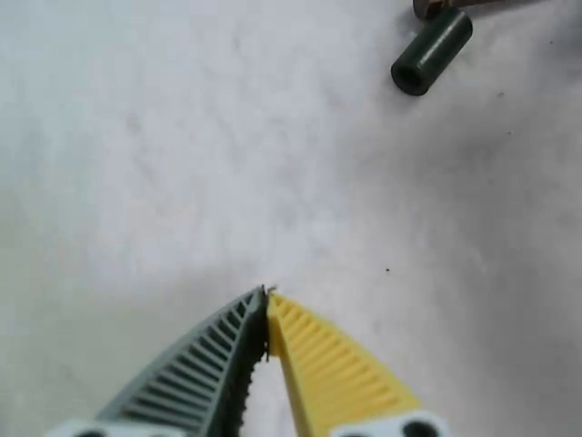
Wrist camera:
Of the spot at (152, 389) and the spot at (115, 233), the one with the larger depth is the spot at (115, 233).
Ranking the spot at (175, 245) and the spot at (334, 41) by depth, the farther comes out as the spot at (334, 41).
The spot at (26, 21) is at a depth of 8 inches.
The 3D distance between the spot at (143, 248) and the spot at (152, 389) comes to 3 inches.
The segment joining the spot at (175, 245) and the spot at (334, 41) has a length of 4 inches.
